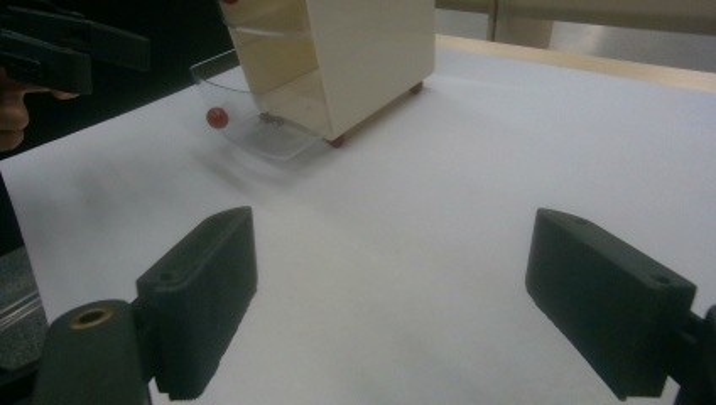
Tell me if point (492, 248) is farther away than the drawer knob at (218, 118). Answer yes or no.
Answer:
No
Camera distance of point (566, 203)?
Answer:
9.6 inches
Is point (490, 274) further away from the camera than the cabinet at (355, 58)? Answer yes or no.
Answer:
No
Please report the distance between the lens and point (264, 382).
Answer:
7.2 inches
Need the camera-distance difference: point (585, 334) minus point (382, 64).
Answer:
-9.9 inches
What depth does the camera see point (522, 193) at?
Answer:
10.2 inches
